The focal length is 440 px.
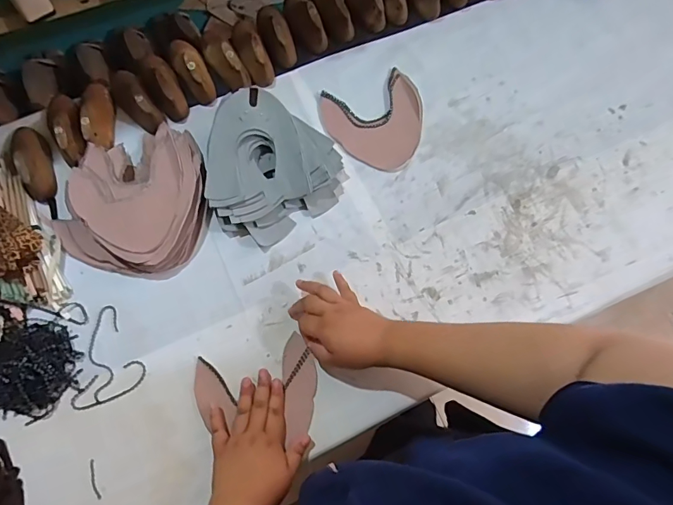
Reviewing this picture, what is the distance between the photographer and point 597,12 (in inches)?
34.00

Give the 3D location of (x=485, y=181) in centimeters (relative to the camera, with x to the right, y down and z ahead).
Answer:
(23.6, -11.3, 71.8)

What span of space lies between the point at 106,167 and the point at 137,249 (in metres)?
0.15

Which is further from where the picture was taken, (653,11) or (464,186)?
(653,11)

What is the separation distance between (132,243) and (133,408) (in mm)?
226

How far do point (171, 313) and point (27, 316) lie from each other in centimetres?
20.7

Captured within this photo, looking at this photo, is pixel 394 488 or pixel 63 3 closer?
pixel 394 488

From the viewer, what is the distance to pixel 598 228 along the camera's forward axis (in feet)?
2.29

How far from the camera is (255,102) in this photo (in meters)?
0.66

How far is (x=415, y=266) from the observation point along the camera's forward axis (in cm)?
66.5

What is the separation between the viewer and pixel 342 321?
1.808 ft

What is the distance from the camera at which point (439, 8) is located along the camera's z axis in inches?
32.09

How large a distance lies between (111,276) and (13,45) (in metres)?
0.62

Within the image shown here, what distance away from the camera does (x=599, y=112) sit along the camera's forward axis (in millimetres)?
774

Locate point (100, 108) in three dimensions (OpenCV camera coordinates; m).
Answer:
(-0.388, -0.236, 0.709)

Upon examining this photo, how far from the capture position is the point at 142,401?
570 millimetres

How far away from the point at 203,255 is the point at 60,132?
0.962ft

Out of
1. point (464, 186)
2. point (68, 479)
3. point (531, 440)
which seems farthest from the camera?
point (464, 186)

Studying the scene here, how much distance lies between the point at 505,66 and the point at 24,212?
0.82 meters

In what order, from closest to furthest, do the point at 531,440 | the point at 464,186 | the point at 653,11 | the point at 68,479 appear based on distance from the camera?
the point at 531,440
the point at 68,479
the point at 464,186
the point at 653,11

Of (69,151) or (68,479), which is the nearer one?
(68,479)

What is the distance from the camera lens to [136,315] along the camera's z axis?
2.028 ft

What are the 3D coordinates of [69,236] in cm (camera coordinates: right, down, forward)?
(-40.6, -2.4, 64.8)
